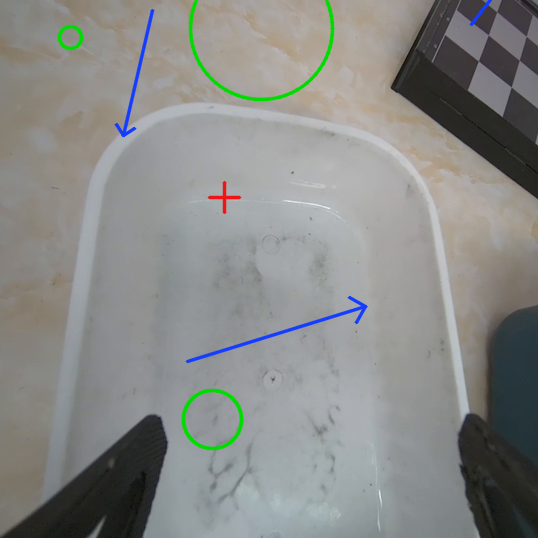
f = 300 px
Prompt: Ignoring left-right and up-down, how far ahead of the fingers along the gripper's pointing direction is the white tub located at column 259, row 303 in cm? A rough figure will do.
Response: Around 10 centimeters

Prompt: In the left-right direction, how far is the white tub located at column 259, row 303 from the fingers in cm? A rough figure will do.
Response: Left 3 centimeters

